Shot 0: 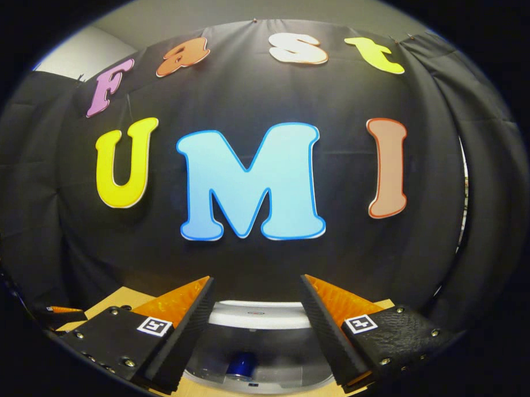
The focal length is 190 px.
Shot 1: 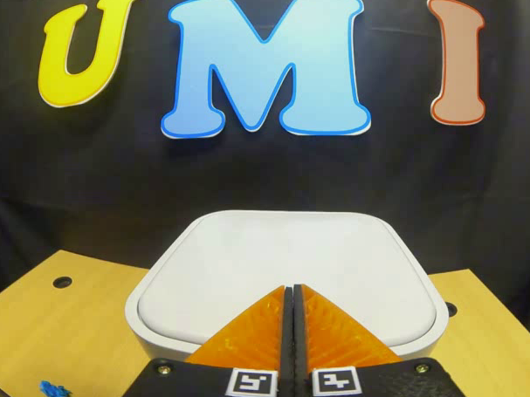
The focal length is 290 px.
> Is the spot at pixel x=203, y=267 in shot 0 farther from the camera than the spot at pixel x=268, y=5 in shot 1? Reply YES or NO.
YES.
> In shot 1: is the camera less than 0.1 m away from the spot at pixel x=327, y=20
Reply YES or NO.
NO.
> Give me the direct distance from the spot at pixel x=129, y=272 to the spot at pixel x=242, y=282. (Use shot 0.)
Approximately 0.411 m.
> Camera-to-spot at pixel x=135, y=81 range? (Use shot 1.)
Approximately 0.425 m.
